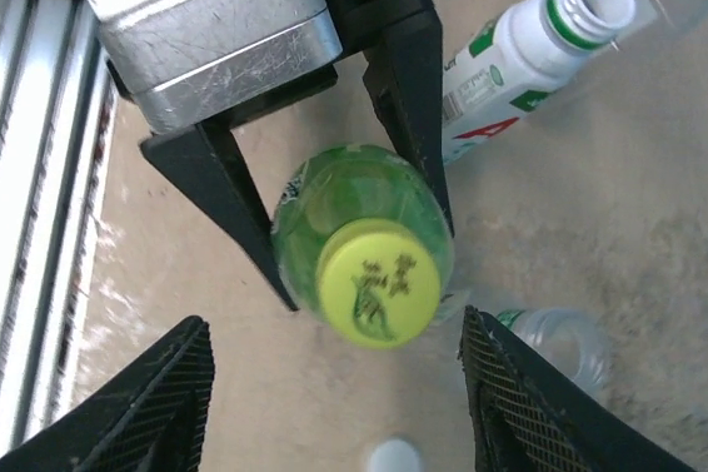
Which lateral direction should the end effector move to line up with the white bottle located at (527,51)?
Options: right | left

right

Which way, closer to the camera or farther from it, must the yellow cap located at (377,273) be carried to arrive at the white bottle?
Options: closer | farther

farther

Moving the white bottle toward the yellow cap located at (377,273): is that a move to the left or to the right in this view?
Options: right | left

left

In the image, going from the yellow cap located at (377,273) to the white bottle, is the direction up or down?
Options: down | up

up

